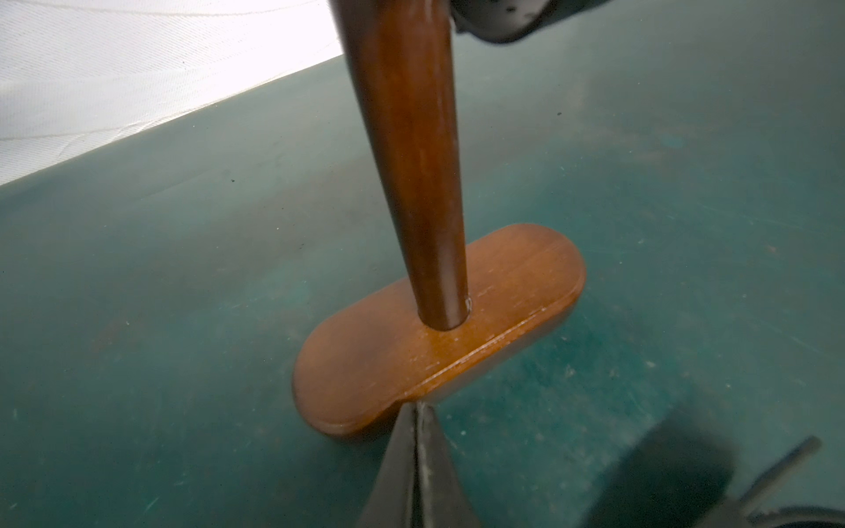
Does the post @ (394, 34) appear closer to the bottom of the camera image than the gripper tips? No.
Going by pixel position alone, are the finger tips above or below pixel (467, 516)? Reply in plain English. The finger tips appear above pixel (467, 516) in the photo.
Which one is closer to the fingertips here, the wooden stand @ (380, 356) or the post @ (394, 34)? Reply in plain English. Go with the wooden stand.
